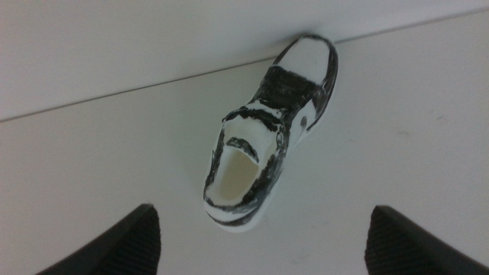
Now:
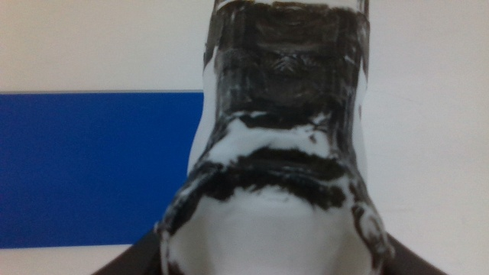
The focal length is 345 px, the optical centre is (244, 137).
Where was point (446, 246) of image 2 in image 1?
out of view
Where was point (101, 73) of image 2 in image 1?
out of view
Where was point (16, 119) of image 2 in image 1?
out of view
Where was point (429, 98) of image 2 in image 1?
out of view
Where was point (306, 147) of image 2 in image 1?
moved
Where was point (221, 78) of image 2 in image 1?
moved
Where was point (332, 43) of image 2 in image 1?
moved
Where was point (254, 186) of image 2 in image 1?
moved
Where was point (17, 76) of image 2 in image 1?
out of view
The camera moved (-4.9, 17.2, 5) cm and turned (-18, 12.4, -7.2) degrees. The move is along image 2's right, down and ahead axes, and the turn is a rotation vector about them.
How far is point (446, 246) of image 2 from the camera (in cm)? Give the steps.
Match in image 1: out of view, so can't triangulate
Estimated depth ≈ 24.2 cm
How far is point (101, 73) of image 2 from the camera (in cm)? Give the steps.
Match in image 1: out of view, so can't triangulate
Estimated depth ≈ 23.1 cm
